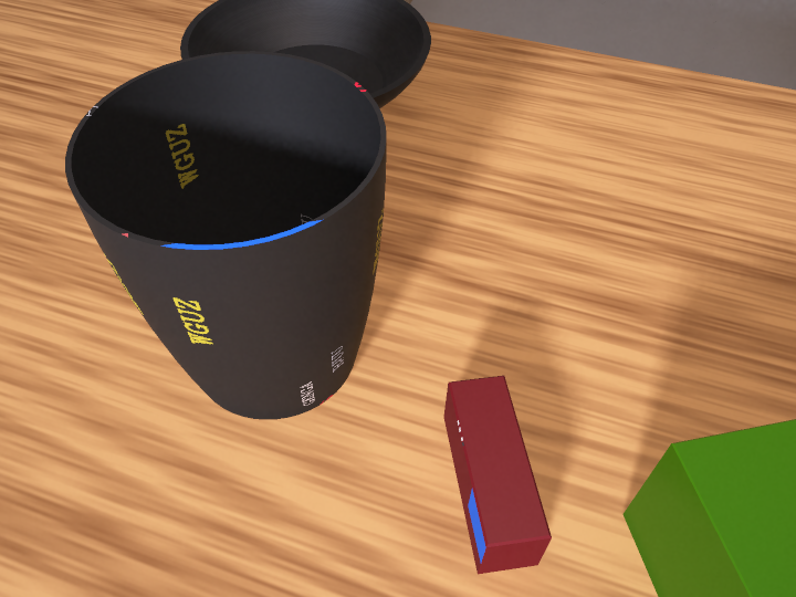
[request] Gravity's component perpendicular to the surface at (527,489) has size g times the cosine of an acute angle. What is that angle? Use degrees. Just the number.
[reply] 0
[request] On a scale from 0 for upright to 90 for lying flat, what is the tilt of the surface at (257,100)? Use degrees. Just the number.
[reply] 3
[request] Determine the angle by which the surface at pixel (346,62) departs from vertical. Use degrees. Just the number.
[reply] 90
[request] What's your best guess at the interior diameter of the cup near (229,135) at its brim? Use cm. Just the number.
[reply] 9.4
